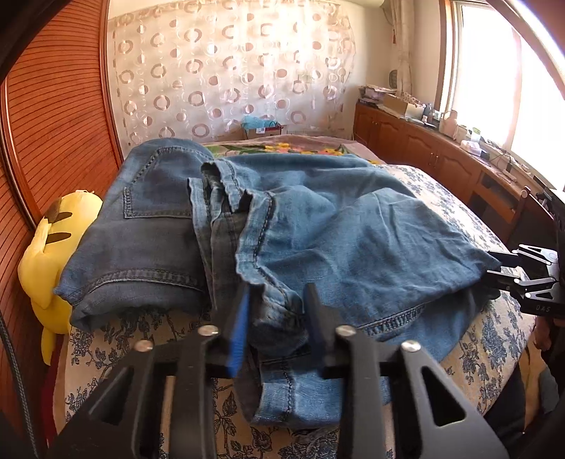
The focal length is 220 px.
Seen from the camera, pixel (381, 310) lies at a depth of 13 cm.
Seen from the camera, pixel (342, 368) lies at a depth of 6 cm.
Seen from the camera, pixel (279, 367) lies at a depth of 11 cm.
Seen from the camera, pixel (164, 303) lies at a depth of 13 cm.
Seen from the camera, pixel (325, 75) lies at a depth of 153 cm.
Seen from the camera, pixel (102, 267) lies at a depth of 13 cm.
